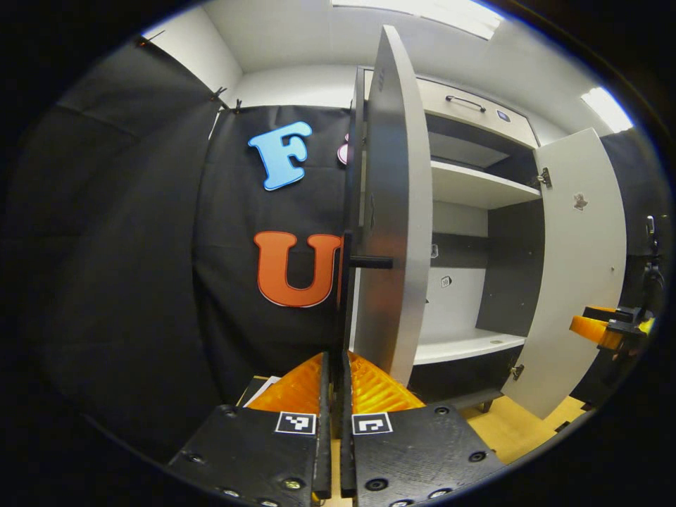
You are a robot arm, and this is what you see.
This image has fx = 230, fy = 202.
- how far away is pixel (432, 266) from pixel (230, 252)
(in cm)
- Straight line: 65.1 cm.
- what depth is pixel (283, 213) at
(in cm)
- Depth: 74.7 cm.
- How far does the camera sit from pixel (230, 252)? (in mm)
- The camera is 700 mm from pixel (230, 252).
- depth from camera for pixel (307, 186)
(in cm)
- Looks like 76.0 cm.
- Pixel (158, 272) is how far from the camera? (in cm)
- I'd say 47.8 cm.
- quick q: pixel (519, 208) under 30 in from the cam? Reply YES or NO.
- YES.
